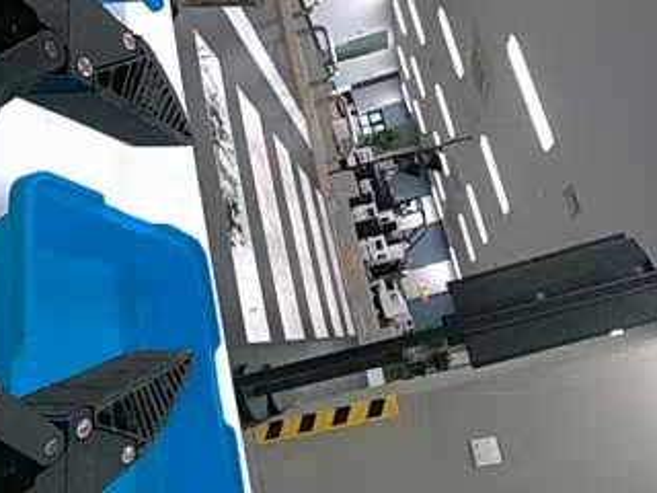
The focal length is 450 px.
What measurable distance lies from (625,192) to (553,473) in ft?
7.223

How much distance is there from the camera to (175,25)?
2.900 m

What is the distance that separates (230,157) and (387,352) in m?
2.140

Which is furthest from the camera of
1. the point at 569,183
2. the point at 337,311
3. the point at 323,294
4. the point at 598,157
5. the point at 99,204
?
the point at 337,311

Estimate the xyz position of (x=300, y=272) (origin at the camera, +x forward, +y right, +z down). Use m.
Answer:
(4.332, -0.262, 0.247)

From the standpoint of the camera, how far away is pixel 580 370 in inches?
84.16

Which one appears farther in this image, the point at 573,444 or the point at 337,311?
the point at 337,311

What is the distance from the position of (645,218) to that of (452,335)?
2.377 meters

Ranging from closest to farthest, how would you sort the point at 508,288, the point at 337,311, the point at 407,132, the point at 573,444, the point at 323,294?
1. the point at 508,288
2. the point at 573,444
3. the point at 323,294
4. the point at 337,311
5. the point at 407,132

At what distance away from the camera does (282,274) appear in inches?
146.42

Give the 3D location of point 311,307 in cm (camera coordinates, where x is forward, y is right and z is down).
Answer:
(436.3, -16.5, 58.9)

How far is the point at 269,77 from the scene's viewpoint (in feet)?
17.794

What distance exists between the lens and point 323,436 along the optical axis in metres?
2.359

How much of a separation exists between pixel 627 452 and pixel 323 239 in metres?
4.422

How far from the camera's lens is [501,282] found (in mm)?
1670

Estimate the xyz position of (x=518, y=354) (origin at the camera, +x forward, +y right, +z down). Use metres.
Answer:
(1.660, 0.722, 0.410)

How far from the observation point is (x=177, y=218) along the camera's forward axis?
0.626 meters

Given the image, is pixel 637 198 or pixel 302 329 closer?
pixel 637 198

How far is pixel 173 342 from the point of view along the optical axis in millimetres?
468

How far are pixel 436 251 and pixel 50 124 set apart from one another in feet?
27.134

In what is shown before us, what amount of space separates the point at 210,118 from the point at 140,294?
2.849m

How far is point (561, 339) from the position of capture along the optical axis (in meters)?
1.629

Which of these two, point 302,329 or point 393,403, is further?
point 302,329
